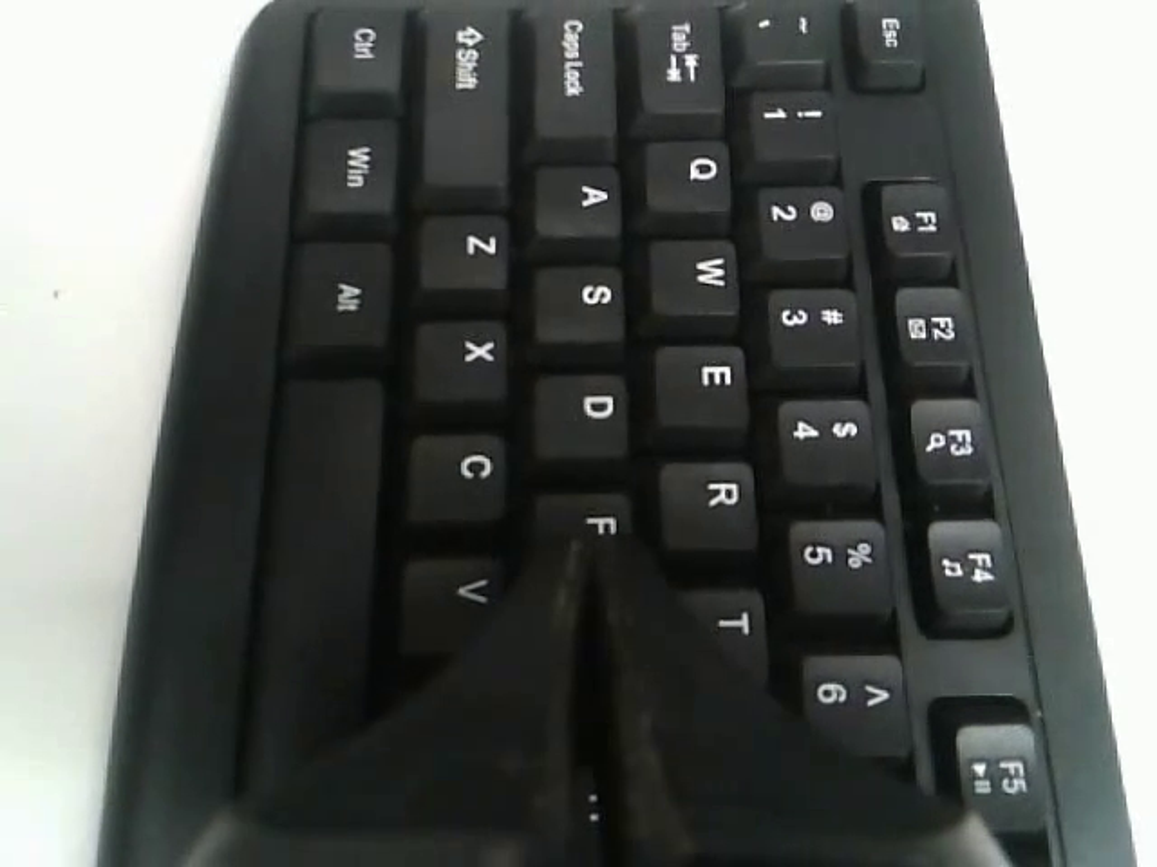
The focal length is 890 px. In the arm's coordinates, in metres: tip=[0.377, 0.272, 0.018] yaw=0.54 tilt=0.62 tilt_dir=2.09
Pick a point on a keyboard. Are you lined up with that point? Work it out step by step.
Keyboard: at (660, 271)
Spot straight below the gripper: (587, 646)
Gap right in the image ≈ 0.012 m
Gap up in the image ≈ 0.058 m
Image right, in the arm's axes = (cos(yaw), sin(yaw)) = (cos(0.54), sin(0.54)) = (0.858, 0.514)
Image up, in the arm's axes = (-sin(yaw), cos(yaw)) = (-0.514, 0.858)
Move = gap right × image right + gap up × image up = 0.012 × (0.858, 0.514) + 0.058 × (-0.514, 0.858) = (-0.020, 0.056) m
Goal = tip + move = (0.377, 0.272) + (-0.020, 0.056) = (0.357, 0.328) m
Length of the move = √((-0.020)² + 0.056²) = 0.059 m
Lined up (within 0.02 m)? 0.059 ≥ 0.02, so no
